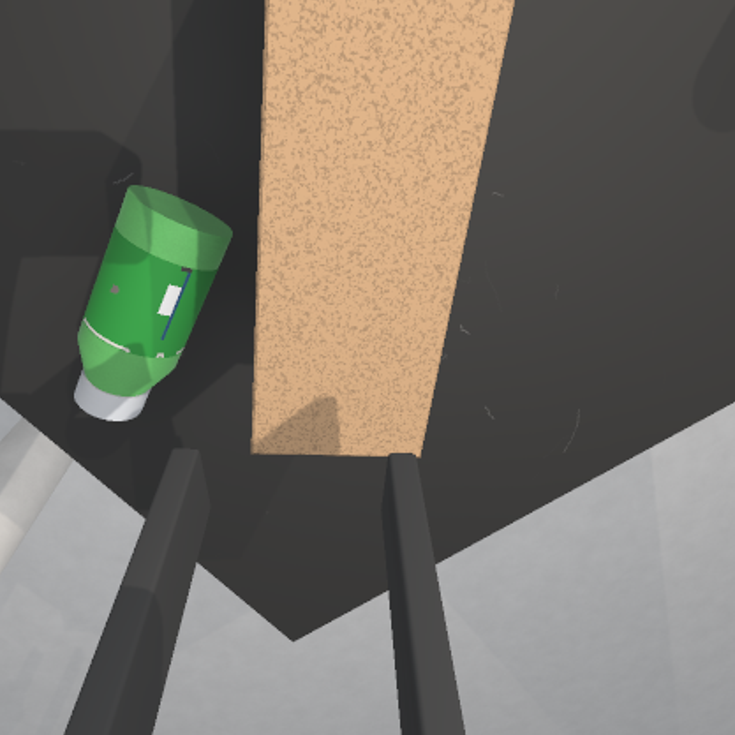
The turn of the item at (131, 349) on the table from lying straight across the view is 61 degrees.
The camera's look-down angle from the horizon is 61 degrees.
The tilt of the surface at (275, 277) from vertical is 90 degrees.
